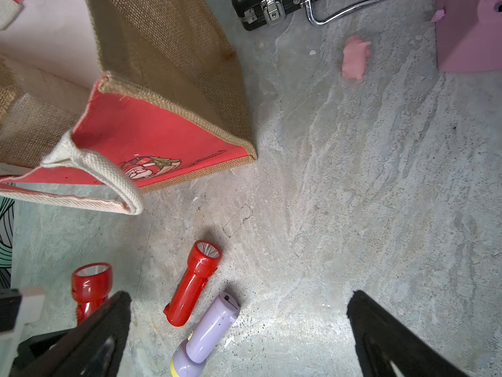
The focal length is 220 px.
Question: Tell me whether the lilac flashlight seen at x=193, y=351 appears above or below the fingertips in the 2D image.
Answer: In the 2D image, the lilac flashlight seen at x=193, y=351 is below the fingertips.

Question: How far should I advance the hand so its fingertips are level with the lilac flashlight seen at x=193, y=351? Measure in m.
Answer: 0.107m in the pointing direction.

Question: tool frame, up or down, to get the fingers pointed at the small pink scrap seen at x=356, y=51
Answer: Go up.

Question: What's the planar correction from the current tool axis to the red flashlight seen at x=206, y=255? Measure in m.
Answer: Shift 0.040m left and 0.137m down.

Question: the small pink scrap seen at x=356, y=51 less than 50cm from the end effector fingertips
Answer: yep

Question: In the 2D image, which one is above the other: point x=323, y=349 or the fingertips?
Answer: The fingertips appear above point x=323, y=349 in the 2D image.

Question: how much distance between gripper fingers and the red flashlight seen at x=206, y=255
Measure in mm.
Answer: I'd put it at 219mm.

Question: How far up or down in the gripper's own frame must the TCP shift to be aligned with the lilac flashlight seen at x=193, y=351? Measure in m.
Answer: Move the gripper 0.242m down.

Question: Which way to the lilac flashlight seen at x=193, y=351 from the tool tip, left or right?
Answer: Going by the photo, left.

